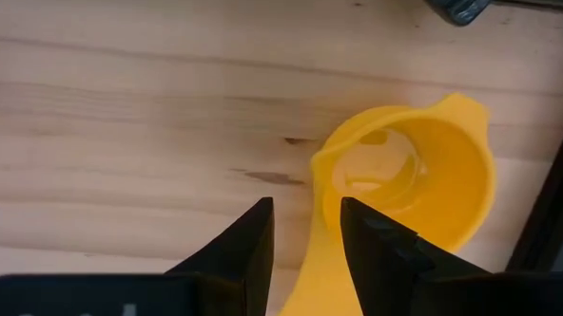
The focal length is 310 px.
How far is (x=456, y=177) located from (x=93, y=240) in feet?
0.569

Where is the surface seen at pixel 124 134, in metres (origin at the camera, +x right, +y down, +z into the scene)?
(-0.070, -0.011, 0.137)

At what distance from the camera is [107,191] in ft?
0.479

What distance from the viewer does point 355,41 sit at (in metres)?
0.128

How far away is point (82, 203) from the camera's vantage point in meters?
0.148

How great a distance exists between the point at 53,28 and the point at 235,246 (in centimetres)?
12.0

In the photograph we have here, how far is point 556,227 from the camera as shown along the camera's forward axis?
6.12 inches

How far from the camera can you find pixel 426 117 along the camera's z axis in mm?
107

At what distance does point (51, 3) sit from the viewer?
11.9cm

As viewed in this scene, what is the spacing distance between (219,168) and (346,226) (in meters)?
0.070

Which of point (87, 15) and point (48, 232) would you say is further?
point (48, 232)

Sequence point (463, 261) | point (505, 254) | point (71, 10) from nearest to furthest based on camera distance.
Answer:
point (463, 261), point (71, 10), point (505, 254)

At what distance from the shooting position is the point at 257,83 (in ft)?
0.434

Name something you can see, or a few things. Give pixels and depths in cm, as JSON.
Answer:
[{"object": "yellow cup", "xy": [427, 188], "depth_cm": 14.2}]

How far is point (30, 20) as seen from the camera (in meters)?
0.120

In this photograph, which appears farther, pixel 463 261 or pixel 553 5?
pixel 553 5

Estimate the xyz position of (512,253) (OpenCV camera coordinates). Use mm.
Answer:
(127, 53, 169)
